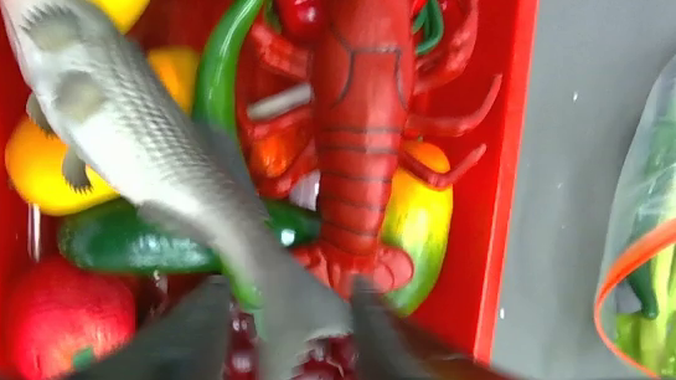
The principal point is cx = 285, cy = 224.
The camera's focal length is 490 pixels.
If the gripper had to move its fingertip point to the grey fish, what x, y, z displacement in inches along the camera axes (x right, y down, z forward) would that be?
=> -2.7, -2.6, 1.2
